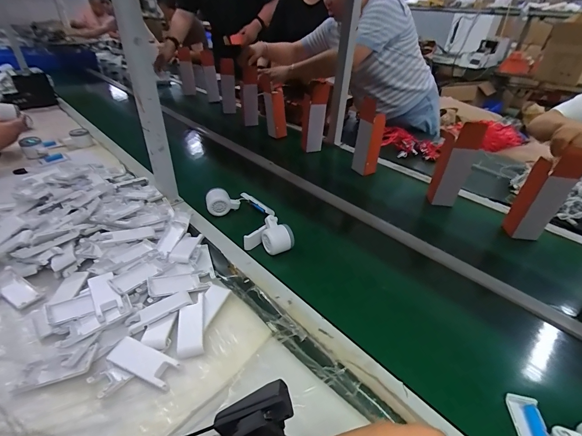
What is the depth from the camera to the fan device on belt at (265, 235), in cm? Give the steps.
Edge pixels: (214, 188), (278, 254)
True span parallel to the image plane ~ 22.0 cm
Span in pixels = sqrt((278 - 214)**2 + (254 - 188)**2) = 92 px
Focal length ~ 300 px
Distance = focal length * true span / span in pixels = 300 * 22.0 / 92 = 71.7 cm
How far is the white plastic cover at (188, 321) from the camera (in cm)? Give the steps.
Edge pixels: (198, 293), (198, 355)
True span parallel to the image plane ~ 10.0 cm
Span in pixels = 355 - 293 = 62 px
Distance = focal length * true span / span in pixels = 300 * 10.0 / 62 = 48.4 cm
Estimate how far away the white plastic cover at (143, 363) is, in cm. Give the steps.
Edge pixels: (106, 356), (167, 387)
True span parallel to the image plane ~ 9.6 cm
Span in pixels = sqrt((167 - 106)**2 + (387 - 356)**2) = 68 px
Distance = focal length * true span / span in pixels = 300 * 9.6 / 68 = 42.4 cm
